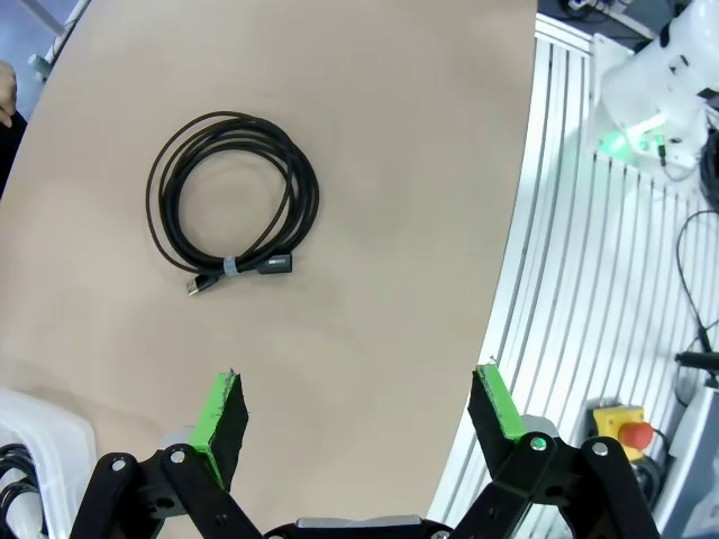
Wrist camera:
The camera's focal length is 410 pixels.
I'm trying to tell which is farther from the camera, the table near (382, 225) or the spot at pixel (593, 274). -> spot at pixel (593, 274)
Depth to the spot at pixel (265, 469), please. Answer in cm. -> 35.4
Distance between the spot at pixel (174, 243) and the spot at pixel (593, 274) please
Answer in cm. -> 53.1
